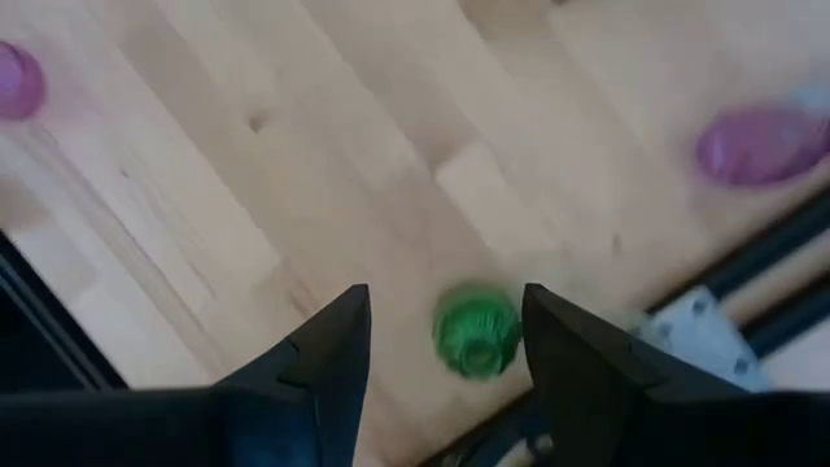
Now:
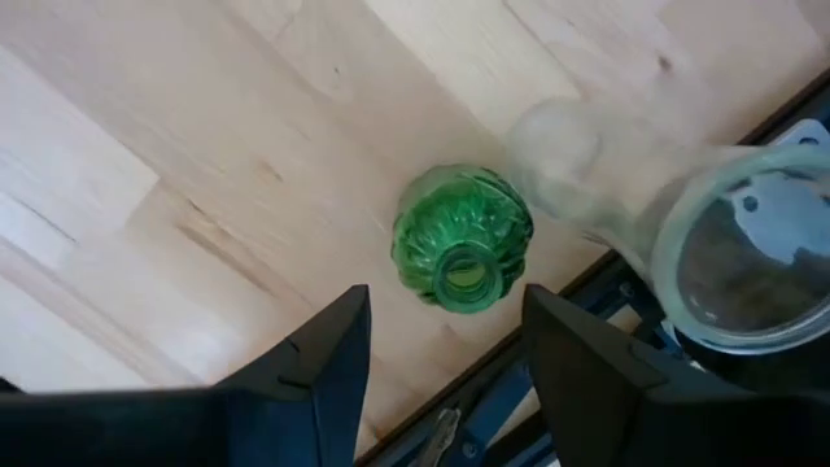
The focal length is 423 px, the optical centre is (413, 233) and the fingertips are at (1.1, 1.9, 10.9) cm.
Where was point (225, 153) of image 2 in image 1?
[331, 252]
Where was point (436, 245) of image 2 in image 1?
[463, 334]
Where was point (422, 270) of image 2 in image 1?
[452, 347]
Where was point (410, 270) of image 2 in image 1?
[443, 346]
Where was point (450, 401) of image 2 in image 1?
[452, 453]
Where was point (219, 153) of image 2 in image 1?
[327, 251]
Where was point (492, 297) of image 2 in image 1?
[494, 371]
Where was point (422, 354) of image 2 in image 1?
[437, 415]
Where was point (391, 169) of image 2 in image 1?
[436, 281]
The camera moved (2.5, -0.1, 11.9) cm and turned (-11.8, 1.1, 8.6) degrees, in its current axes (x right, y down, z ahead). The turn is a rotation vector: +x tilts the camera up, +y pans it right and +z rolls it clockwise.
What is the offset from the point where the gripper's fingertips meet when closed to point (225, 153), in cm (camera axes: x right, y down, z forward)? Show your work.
In image 1: (331, 252)
Lens distortion: small
Corrected for the turn = (331, 252) rotated by (11.8, -1.1, -8.6) degrees = (319, 177)
Shift in x = 319 − 225 = 94 px
Pixels from centre = 319 − 413 = -94 px
Depth = (focal length × move right − pixels from centre × move ahead) / shift = (423 × 2.5 − (-94) × 11.9) / 94 = (1057.5 − (-1118.6)) / 94 = 2176.1 / 94 = 23.1 cm
Right of the camera = (x − centre x) × depth / focal length = (225 − 413) × 23.1 / 423 = -10.3 cm
Down from the camera = (y − centre y) × depth / focal length = (153 − 233) × 23.1 / 423 = -4.4 cm
From the fingertips = (right, down, depth) − fingertips = (-10.3, -4.4, 23.1) − (1.1, 1.9, 10.9) = (-11.4, -6.3, 12.2) cm
Between the fingers? no
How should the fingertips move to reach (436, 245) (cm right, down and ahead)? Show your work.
In image 1: (463, 334)
Lens distortion: small, but the shift is too small to rely on once the turn is undone
Estimated depth ≈ 16.8 cm
Right of the camera = (x − centre x) × depth / focal length = (436 − 413) × 16.8 / 423 = 0.9 cm
Down from the camera = (y − centre y) × depth / focal length = (245 − 233) × 16.8 / 423 = 0.5 cm
From the fingertips = (right, down, depth) − fingertips = (0.9, 0.5, 16.8) − (1.1, 1.9, 10.9) = (-0.2, -1.4, 5.9) cm
Between the fingers? no
